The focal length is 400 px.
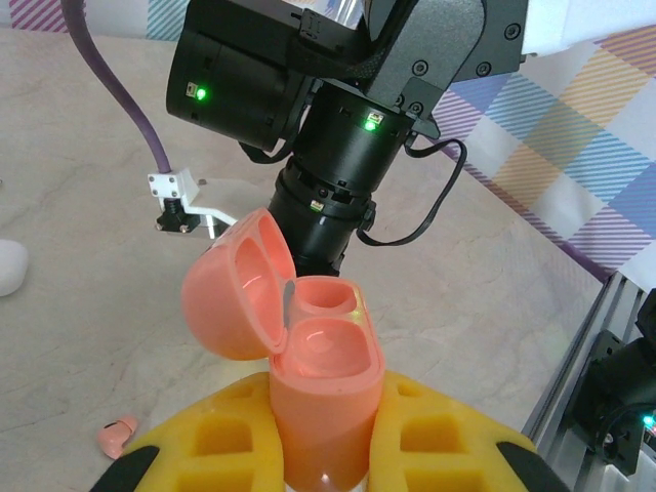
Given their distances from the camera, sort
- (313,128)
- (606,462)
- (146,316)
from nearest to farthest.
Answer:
(313,128), (146,316), (606,462)

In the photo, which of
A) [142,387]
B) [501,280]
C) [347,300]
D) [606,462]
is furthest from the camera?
[501,280]

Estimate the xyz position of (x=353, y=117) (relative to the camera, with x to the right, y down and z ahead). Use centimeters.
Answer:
(1.6, -6.6, 20.4)

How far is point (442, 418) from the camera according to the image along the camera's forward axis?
0.222ft

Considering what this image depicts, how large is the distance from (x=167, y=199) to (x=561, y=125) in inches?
26.89

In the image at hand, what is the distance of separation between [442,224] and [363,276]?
0.194 meters

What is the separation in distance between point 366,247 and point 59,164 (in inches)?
12.47

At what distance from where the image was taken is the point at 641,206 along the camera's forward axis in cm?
63.6

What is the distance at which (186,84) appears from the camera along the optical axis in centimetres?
18.8

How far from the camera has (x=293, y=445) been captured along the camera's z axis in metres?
0.069

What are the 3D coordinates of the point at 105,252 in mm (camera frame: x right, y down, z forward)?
(-176, 4, 324)

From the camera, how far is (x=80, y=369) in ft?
0.845

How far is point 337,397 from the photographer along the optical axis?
6.3cm

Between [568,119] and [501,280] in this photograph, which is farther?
[568,119]

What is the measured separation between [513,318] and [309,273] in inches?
13.09

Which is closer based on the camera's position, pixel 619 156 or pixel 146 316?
pixel 146 316

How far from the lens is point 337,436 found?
6.7 centimetres

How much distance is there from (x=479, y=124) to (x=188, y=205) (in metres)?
0.675

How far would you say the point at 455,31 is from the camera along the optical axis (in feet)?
0.517

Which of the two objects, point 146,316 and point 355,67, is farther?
point 146,316

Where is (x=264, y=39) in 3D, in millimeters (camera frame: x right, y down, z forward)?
(-26, -95, 182)

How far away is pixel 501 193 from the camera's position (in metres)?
0.776

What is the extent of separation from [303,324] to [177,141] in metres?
0.433
